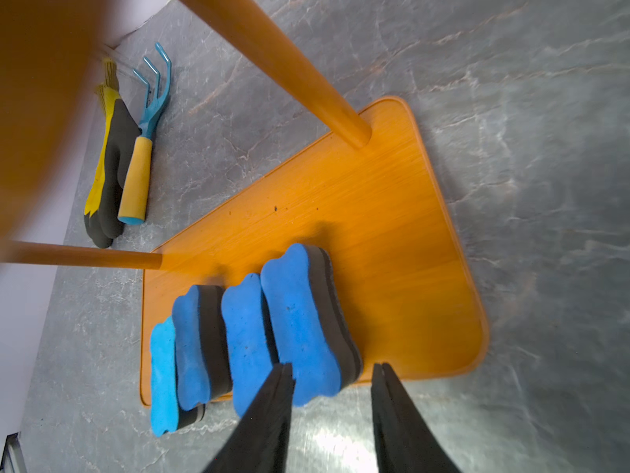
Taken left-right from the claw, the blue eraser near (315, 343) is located 7 millimetres left.
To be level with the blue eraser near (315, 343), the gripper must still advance 25 millimetres.
